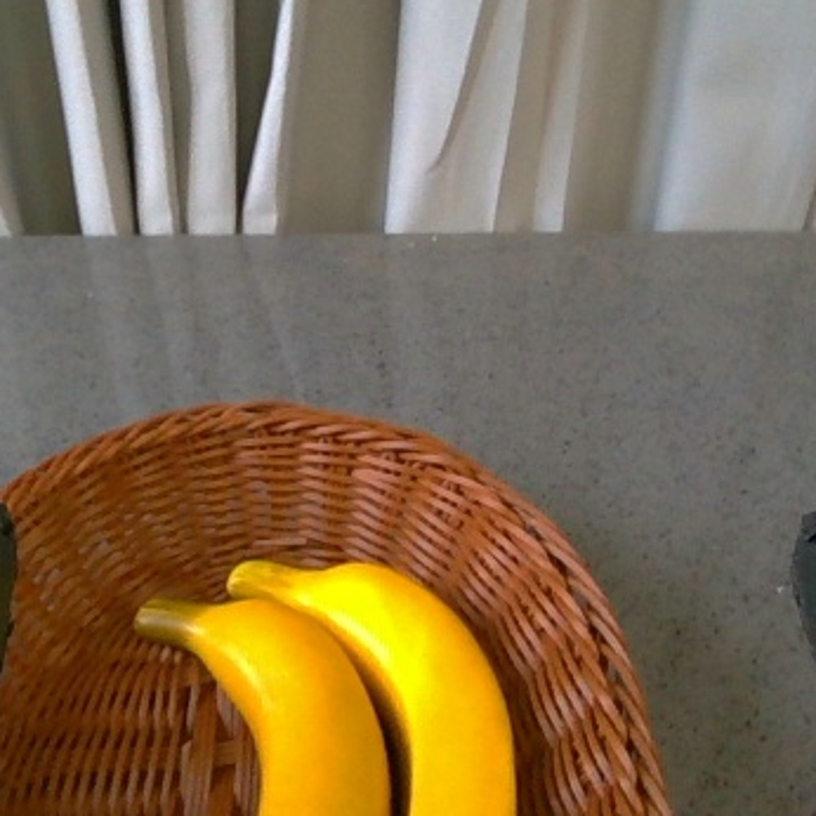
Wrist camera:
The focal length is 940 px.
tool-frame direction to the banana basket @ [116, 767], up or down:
down
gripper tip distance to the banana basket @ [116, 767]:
26.4 cm
